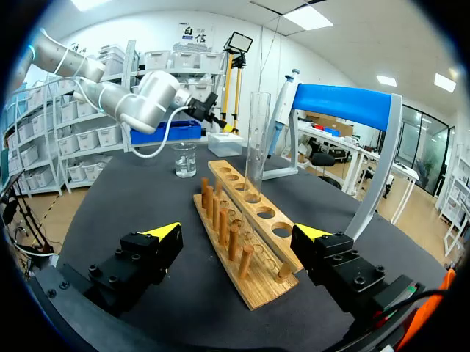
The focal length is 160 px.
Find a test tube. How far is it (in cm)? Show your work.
Location: (257, 150)
Edge pixels: (247, 146), (266, 148)
Apparent size = sqrt((266 - 247)**2 + (148 - 146)**2) = 19 px
Actual size ~ 2.1 cm
Distance = focal length * actual size / apparent size = 160 * 2.1 / 19 = 17.7 cm
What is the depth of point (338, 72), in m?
3.104
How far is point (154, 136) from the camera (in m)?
1.512
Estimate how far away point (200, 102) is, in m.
0.483
